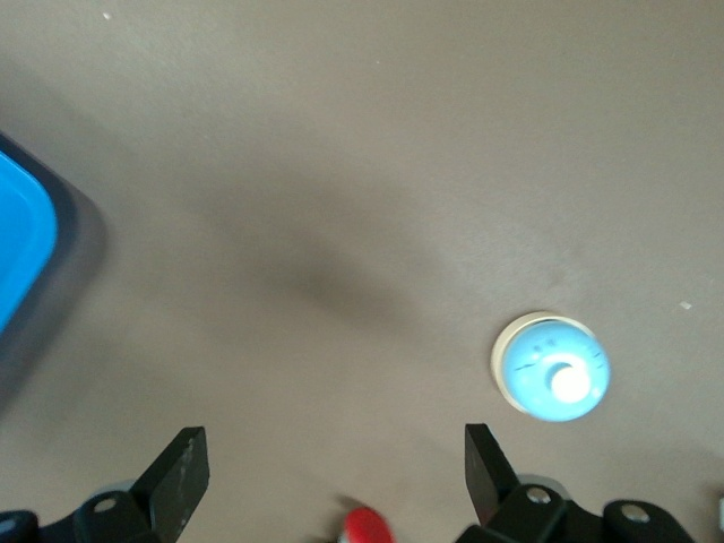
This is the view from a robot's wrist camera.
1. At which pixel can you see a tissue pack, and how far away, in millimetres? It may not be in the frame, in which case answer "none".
none
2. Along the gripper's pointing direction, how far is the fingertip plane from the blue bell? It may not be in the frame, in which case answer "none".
around 76mm
